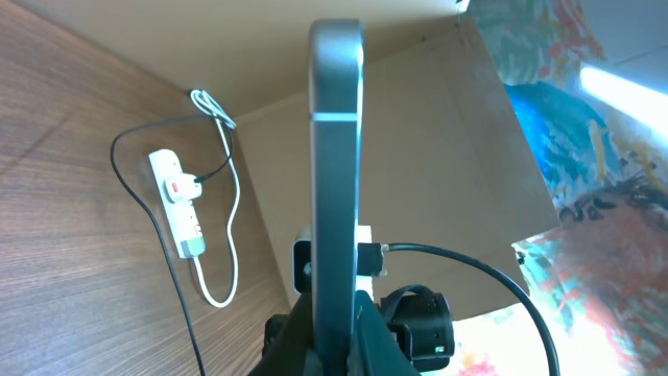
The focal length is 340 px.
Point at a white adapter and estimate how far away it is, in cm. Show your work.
Pixel: (180, 189)
Endpoints: (168, 149), (200, 254)
Apparent size = √((200 − 168)² + (254 − 149)²) = 110 px
Real size ≈ 20.4 cm
Depth = focal length × real size / apparent size = 340 × 20.4 / 110 = 63.1 cm
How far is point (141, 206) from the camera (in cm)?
55.1
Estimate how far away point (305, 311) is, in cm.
7.9
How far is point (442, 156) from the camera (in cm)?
92.8
